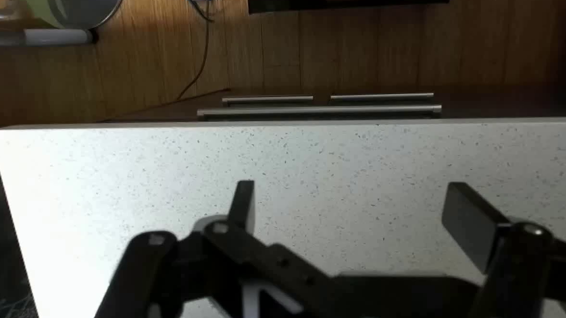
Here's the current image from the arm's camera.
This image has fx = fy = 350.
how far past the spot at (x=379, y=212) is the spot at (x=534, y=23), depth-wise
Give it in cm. 67.6 cm
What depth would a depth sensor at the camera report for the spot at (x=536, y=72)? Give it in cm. 113.1 cm
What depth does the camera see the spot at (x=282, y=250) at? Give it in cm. 9.7 cm
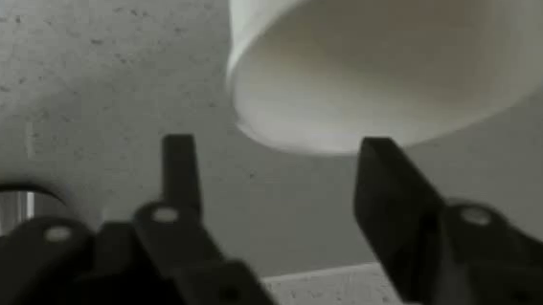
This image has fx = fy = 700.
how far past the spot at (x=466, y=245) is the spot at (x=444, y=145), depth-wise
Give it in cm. 31.8 cm
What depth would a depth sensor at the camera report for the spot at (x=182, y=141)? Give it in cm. 15.7 cm
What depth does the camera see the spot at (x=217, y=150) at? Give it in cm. 39.3 cm
